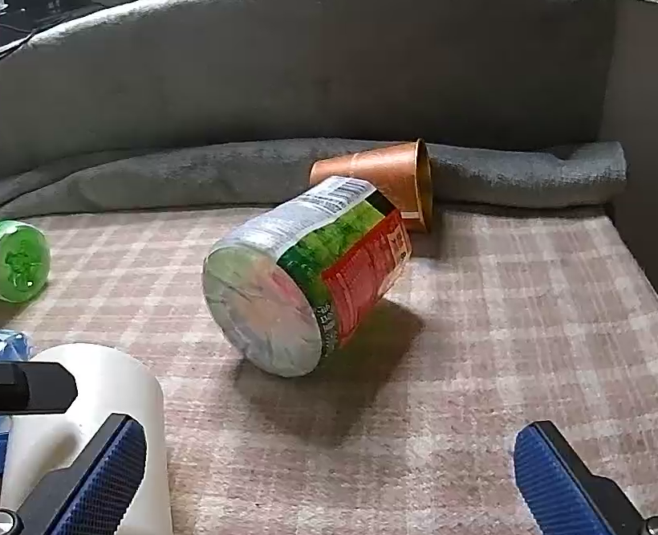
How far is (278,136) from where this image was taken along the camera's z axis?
443 millimetres

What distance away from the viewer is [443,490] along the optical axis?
0.640 feet

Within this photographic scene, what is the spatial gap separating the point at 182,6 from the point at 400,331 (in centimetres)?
33.4

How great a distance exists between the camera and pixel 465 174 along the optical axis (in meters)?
0.38

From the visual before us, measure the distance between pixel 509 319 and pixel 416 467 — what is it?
0.12 metres

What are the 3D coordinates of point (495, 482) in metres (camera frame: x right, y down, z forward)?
(0.074, 0.094, 0.195)

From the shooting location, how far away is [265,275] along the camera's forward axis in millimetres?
224

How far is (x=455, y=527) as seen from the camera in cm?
18.0

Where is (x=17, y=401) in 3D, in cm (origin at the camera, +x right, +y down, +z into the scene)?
(-10.0, 4.2, 13.2)

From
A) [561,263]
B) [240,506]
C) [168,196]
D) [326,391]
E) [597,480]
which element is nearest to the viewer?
[597,480]

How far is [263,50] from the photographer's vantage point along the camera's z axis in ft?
1.31

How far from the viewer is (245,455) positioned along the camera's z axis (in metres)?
0.22

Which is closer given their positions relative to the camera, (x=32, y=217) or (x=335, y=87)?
(x=335, y=87)

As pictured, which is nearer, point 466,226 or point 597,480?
point 597,480

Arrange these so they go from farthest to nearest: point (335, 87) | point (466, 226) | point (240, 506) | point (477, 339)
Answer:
point (335, 87), point (466, 226), point (477, 339), point (240, 506)

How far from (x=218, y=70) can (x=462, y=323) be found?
0.30 metres

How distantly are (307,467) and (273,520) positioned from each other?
3.1 cm

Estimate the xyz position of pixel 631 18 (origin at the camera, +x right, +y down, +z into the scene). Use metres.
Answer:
(0.261, -0.218, 0.329)

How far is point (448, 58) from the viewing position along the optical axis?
1.252ft

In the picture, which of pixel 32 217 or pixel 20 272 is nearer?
pixel 20 272

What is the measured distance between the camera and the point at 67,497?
75 millimetres

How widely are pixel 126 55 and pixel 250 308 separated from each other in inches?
12.57

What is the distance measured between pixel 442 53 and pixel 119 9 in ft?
1.00
